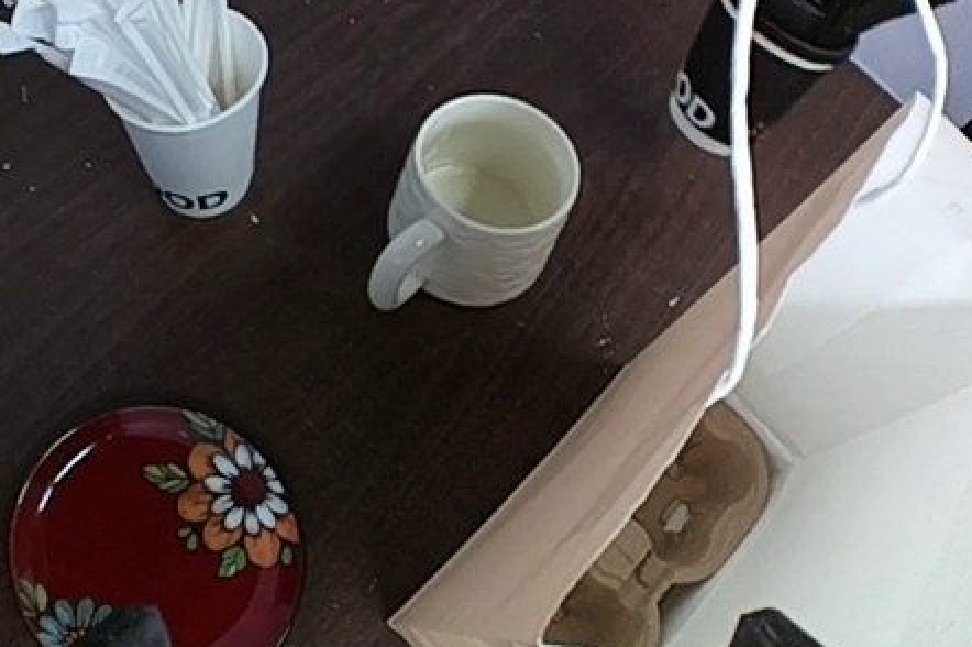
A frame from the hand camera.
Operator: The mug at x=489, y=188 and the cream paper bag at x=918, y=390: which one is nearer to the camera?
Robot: Looking at the mug at x=489, y=188 and the cream paper bag at x=918, y=390, the camera sits closer to the cream paper bag.
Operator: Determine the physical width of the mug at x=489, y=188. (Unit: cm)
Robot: To fit around the mug at x=489, y=188, the fingers should spread 8.9 cm.
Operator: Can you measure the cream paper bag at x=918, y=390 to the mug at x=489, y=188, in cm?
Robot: The segment joining the cream paper bag at x=918, y=390 and the mug at x=489, y=188 has a length of 27.8 cm.
